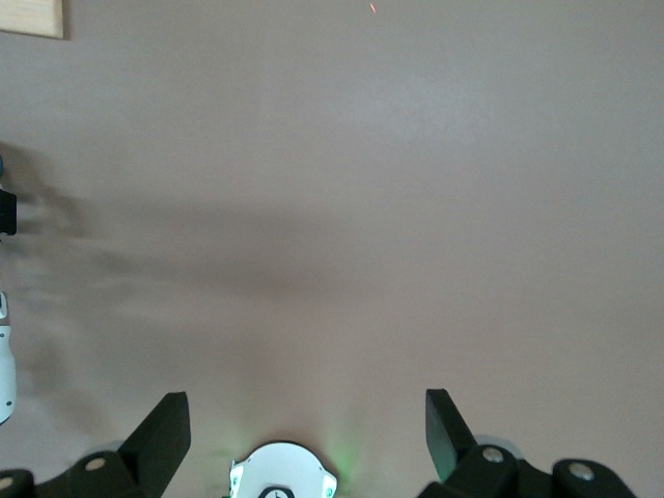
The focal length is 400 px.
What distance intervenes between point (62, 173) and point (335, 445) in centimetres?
62.0

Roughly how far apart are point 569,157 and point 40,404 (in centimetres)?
94.6

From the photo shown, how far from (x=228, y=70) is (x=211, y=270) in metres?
0.293

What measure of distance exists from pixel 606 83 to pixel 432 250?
32.5cm

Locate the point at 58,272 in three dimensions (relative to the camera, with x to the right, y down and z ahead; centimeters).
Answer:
(-43.9, 3.5, 63.3)

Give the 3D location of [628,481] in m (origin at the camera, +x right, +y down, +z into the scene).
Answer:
(0.513, 0.404, 0.697)

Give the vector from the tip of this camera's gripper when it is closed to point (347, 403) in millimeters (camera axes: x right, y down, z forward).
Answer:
(32, 197, 512)

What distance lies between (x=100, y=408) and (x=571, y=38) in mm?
928

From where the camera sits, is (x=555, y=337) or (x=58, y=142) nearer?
(x=58, y=142)

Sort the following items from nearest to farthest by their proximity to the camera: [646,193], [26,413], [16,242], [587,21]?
[587,21], [646,193], [16,242], [26,413]

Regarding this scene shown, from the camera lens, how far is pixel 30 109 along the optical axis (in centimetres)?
57.3

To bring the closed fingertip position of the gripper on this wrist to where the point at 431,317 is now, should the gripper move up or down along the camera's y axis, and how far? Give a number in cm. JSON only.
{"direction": "down", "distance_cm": 4.6}

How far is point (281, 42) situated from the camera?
1.775 feet

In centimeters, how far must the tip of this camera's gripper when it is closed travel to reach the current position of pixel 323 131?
46.5

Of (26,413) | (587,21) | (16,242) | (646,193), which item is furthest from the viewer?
(26,413)

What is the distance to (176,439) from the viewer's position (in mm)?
138

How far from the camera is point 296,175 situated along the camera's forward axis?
0.585 m

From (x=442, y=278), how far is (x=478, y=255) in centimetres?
6.4

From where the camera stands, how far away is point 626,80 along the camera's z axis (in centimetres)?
54.0

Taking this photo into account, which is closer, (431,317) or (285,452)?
(431,317)

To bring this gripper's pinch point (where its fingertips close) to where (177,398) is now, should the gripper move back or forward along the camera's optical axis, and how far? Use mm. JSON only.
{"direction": "back", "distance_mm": 20}

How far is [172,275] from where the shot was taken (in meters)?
0.629

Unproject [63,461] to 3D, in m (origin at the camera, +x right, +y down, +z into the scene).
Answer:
(-0.492, 0.383, 0.723)

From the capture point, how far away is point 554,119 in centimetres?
55.5

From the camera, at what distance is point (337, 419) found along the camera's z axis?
68.4 centimetres

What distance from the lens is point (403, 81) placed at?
549 mm

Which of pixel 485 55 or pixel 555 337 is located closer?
pixel 485 55
